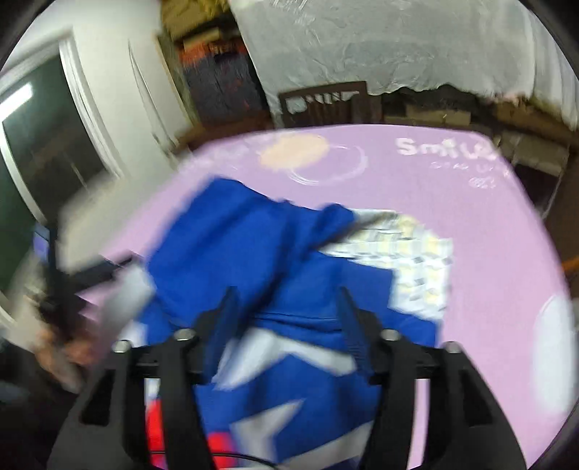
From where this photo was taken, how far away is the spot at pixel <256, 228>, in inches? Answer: 8.5 in, roughly.
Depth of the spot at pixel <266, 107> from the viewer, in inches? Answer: About 46.6 in from the camera.
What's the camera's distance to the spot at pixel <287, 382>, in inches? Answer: 6.5 in, roughly.
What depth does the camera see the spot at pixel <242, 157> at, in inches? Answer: I'd estimate 21.1 in.
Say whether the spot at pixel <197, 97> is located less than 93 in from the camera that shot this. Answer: Yes.
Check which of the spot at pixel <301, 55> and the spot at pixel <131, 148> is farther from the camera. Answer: Farther: the spot at pixel <131, 148>
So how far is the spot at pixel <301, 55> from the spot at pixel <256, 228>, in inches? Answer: 38.2 in
